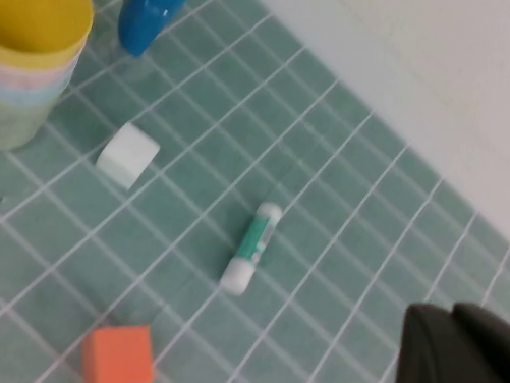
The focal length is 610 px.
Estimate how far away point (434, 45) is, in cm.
58.2
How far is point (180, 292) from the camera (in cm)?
46.5
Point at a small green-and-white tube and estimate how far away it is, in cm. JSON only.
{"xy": [239, 271], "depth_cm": 47.3}
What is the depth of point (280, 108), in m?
0.606
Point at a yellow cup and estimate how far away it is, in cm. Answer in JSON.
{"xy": [19, 9], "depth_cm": 40.0}
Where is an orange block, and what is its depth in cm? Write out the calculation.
Position in the image: (117, 352)
Edges: (83, 362), (152, 358)
Span in the image = sqrt((152 - 83)^2 + (362 - 358)^2) = 69 px
True span: about 4.5 cm
Distance from the camera = focal length * true span / span in the image = 610 * 4.5 / 69 = 39.8 cm
